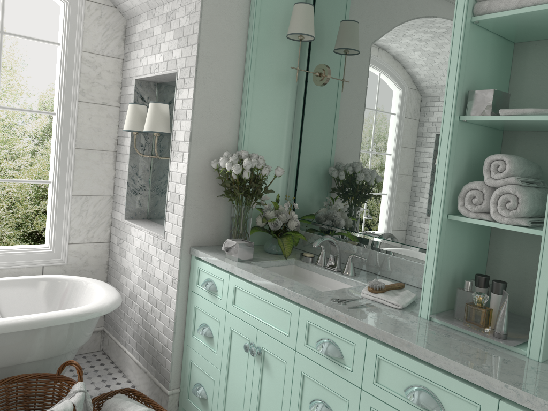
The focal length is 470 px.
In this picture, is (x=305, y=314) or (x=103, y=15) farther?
(x=103, y=15)

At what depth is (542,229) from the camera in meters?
1.76

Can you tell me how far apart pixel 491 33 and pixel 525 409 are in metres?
1.49

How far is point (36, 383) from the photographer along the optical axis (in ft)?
8.38

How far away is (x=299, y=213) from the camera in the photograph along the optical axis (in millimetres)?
3303

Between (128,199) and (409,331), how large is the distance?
2.53 m

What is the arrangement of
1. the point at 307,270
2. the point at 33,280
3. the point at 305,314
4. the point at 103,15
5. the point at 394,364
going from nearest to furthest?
1. the point at 394,364
2. the point at 305,314
3. the point at 307,270
4. the point at 33,280
5. the point at 103,15

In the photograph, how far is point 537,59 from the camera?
2.12 m

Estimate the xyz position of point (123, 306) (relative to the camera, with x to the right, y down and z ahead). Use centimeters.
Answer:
(-116, 93, 366)

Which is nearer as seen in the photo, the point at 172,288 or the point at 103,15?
the point at 172,288

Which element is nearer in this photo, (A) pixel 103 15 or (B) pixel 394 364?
(B) pixel 394 364

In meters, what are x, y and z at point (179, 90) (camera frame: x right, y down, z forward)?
(-0.61, -0.61, 3.06)

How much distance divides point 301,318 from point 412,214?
0.87 m

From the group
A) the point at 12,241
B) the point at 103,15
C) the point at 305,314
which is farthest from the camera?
the point at 12,241

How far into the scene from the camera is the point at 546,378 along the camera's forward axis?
1527 mm

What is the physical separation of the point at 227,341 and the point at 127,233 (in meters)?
1.41

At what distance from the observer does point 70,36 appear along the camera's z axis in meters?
3.56

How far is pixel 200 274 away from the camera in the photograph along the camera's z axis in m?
2.94

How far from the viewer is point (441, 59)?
249 centimetres

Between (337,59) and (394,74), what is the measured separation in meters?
0.49

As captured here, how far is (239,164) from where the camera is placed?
9.12 feet

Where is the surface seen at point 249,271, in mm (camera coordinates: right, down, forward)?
(-131, 460, 2552)

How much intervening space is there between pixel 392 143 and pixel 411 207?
0.39m
